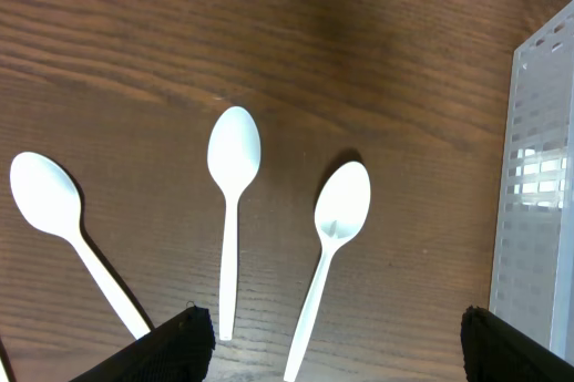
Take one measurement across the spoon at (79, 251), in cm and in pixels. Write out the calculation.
Real size ≈ 12.8 cm
Opposite edges: (21, 154), (116, 312)
Apparent size = √((116 − 21)² + (312 − 154)²) = 184 px
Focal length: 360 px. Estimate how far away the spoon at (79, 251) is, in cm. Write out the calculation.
Depth = focal length × real size ÷ apparent size = 360 × 12.8 ÷ 184 = 25.0 cm
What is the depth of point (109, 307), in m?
0.252
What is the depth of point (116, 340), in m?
0.252
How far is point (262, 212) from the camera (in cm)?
26.7
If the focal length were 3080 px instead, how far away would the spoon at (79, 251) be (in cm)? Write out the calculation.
Depth = focal length × real size ÷ apparent size = 3080 × 12.8 ÷ 184 = 214.3 cm
